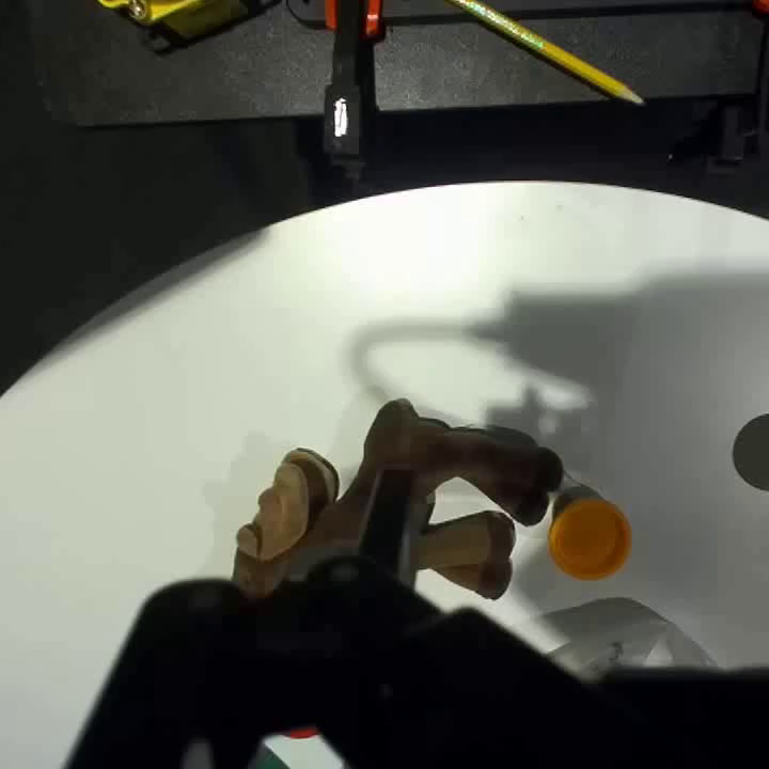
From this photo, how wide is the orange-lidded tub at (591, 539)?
5.3 centimetres.
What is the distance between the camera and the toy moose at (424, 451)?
47.4 centimetres.
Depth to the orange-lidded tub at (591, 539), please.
47.2 centimetres.
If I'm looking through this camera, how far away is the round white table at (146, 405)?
52.1 centimetres.
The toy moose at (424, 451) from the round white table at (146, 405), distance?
19.6 centimetres.
